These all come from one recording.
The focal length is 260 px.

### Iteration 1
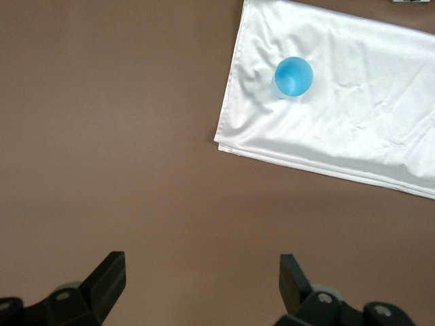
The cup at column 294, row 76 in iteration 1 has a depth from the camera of 57.2 cm.

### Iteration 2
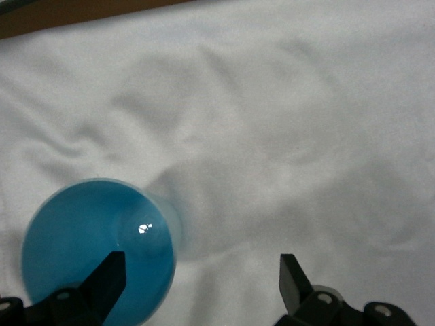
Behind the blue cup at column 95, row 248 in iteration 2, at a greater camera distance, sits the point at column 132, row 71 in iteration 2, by 3.9 cm.

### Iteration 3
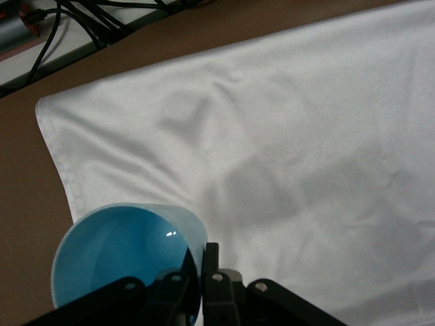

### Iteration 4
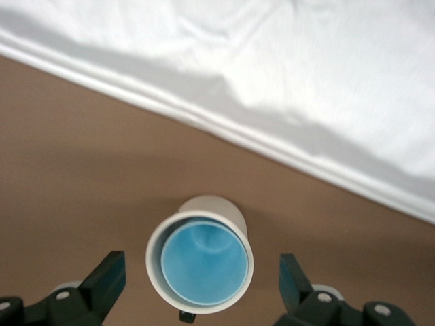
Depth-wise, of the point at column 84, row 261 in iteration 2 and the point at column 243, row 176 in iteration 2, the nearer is the point at column 84, row 261 in iteration 2.
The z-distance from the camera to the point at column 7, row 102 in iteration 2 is 21.0 cm.
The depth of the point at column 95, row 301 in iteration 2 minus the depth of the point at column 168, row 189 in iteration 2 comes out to -9.5 cm.
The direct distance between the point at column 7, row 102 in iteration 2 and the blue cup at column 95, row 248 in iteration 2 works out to 14.1 cm.
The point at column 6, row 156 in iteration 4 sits 32.0 cm from the camera.
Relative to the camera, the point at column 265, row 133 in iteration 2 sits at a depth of 21.4 cm.
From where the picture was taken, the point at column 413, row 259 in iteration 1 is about 62.4 cm away.
